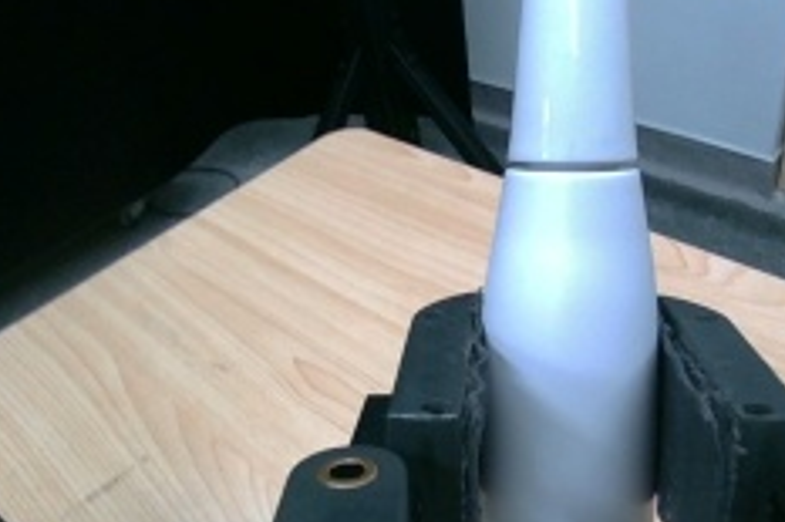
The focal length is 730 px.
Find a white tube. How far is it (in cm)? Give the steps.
Pixel: (567, 298)
Edges: (486, 309), (655, 310)
Size in the image = √((655 − 486)² + (310 − 309)²) = 169 px
True size ≈ 2.1 cm
Depth = focal length × true size / size in the image = 730 × 2.1 / 169 = 9.1 cm
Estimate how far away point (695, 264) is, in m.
0.39
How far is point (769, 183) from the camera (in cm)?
137.2
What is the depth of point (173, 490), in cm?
31.0
